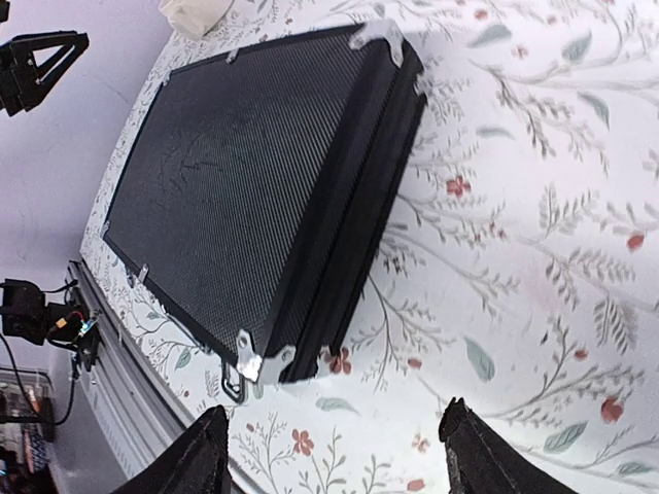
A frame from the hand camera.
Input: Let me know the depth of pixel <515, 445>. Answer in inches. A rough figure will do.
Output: approx. 5 inches
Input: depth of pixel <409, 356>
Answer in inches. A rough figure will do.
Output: approx. 7 inches
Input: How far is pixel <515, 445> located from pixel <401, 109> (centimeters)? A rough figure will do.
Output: approx. 19 centimeters
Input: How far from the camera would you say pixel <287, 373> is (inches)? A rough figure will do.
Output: approx. 7 inches
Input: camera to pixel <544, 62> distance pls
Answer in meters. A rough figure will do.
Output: approx. 0.17 meters
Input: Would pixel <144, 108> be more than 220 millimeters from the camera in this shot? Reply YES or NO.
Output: YES
